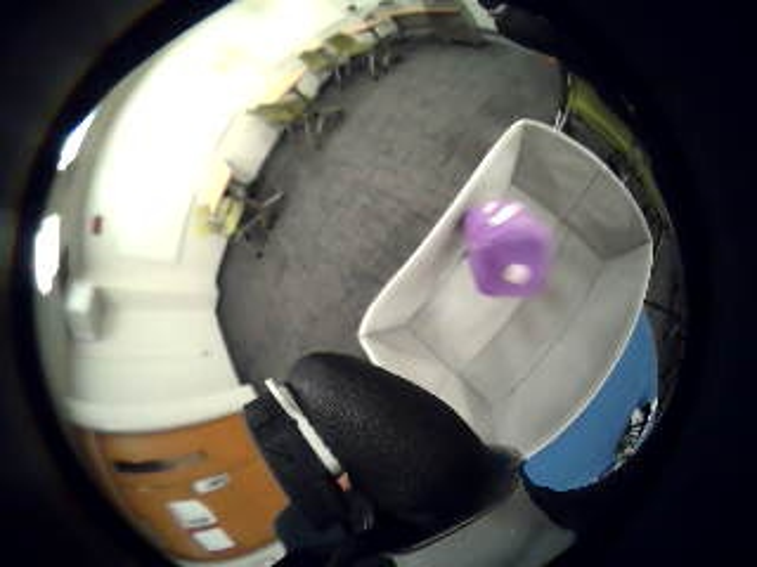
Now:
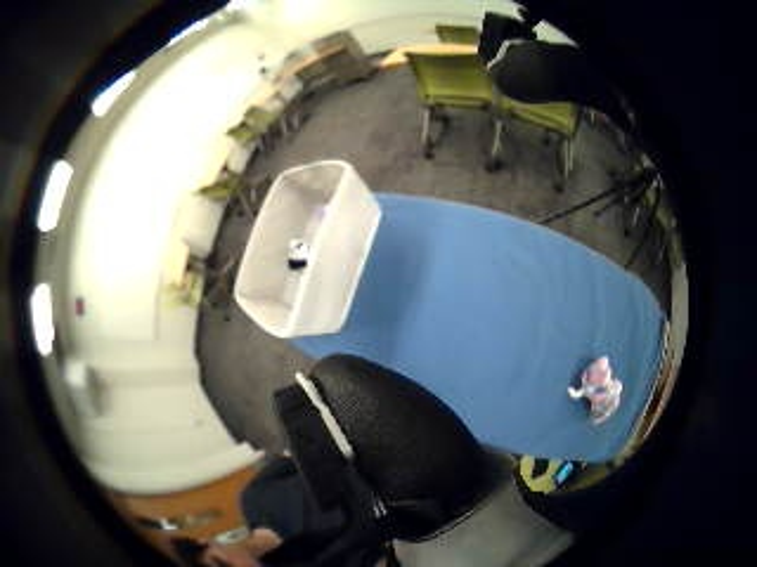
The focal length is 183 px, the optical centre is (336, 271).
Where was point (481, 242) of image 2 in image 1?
out of view
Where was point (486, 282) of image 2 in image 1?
out of view
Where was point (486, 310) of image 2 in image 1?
out of view
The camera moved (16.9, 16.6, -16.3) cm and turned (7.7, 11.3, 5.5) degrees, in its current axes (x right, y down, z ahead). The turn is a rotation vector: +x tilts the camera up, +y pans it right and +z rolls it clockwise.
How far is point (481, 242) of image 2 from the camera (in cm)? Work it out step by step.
Match in image 1: out of view, so can't triangulate
Depth by eye ~ 30.6 cm
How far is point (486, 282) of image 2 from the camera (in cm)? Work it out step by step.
Match in image 1: out of view, so can't triangulate
Depth by eye ~ 29.1 cm
